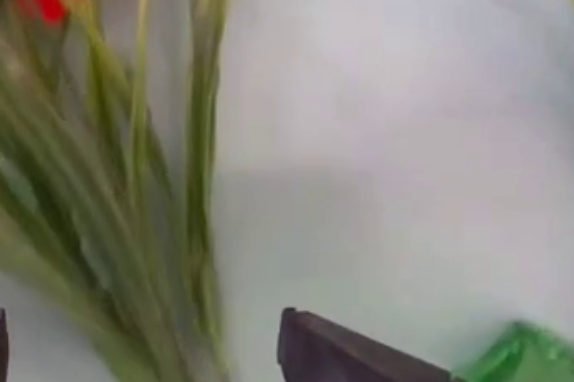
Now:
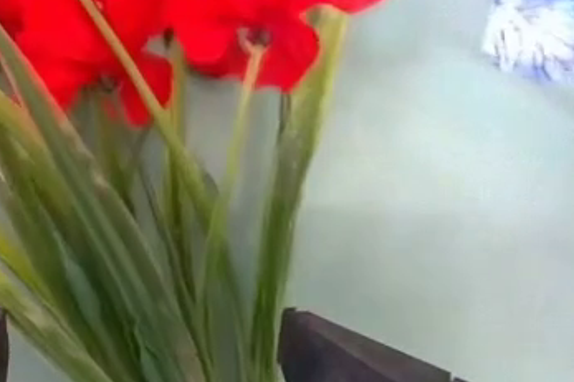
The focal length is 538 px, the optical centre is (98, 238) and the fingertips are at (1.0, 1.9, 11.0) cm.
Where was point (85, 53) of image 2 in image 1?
out of view
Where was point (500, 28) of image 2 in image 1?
out of view
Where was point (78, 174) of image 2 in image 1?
[0, 69]
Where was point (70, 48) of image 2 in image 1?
out of view
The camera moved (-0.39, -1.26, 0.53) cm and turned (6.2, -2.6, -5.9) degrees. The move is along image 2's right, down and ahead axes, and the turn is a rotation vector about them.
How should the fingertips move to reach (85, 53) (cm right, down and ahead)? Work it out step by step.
Same point in image 1: out of view, so can't triangulate
Depth ≈ 11.1 cm
Right of the camera = (x - centre x) · depth / focal length = (85 - 98) · 11.1 / 538 = -0.3 cm
Down from the camera = (y - centre y) · depth / focal length = (53 - 238) · 11.1 / 538 = -3.8 cm
From the fingertips = (right, down, depth) - fingertips = (-0.3, -3.8, 11.1) - (1.0, 1.9, 11.0) = (-1.3, -5.7, 0.1) cm
Between the fingers? no
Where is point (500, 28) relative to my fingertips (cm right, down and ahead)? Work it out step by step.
Same point in image 1: out of view, so can't triangulate
Depth ≈ 12.4 cm
Right of the camera = (x - centre x) · depth / focal length = (500 - 98) · 12.4 / 538 = 9.3 cm
Down from the camera = (y - centre y) · depth / focal length = (28 - 238) · 12.4 / 538 = -4.8 cm
From the fingertips = (right, down, depth) - fingertips = (9.3, -4.8, 12.4) - (1.0, 1.9, 11.0) = (8.3, -6.7, 1.4) cm
Between the fingers? no
